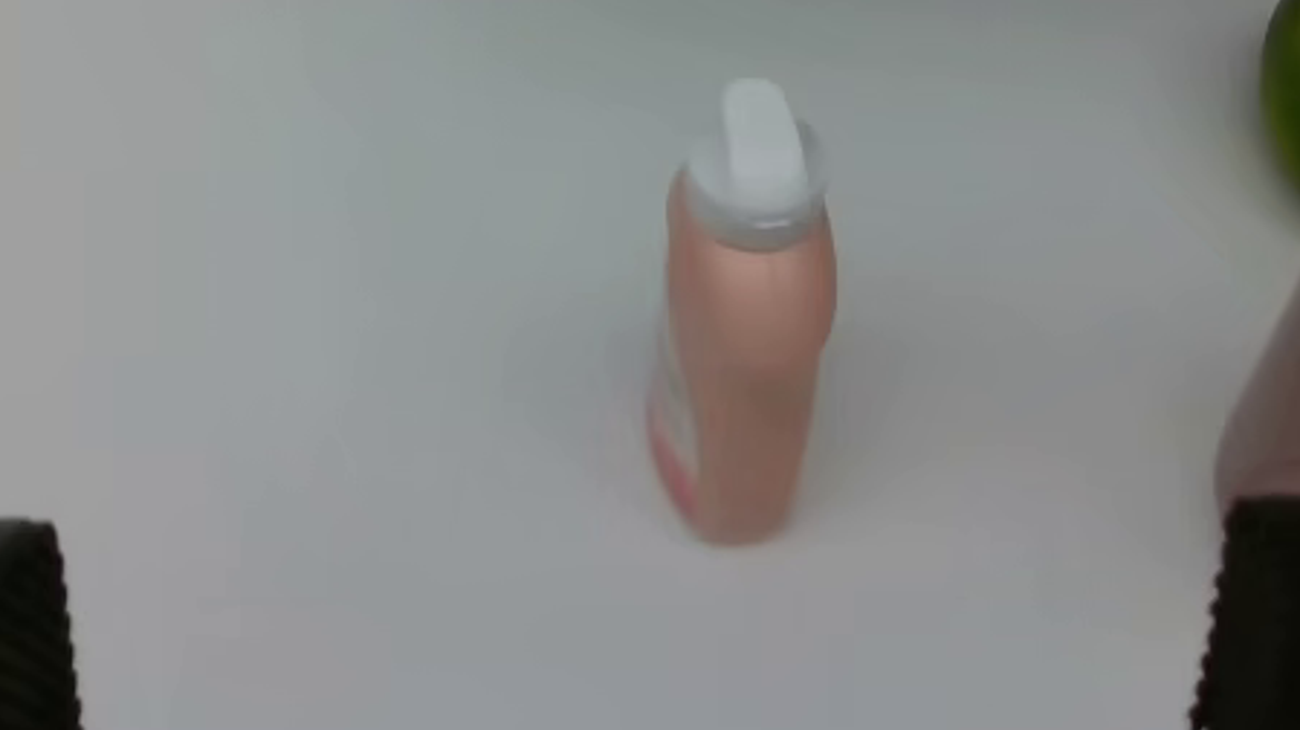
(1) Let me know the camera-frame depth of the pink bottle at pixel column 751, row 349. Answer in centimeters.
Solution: 34.3 centimeters or so.
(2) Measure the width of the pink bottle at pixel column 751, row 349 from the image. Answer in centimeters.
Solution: My estimate is 3.5 centimeters.
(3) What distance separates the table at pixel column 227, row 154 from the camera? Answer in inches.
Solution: Looks like 18.5 inches.
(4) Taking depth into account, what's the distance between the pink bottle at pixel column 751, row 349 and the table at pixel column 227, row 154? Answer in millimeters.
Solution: The distance is about 185 millimeters.
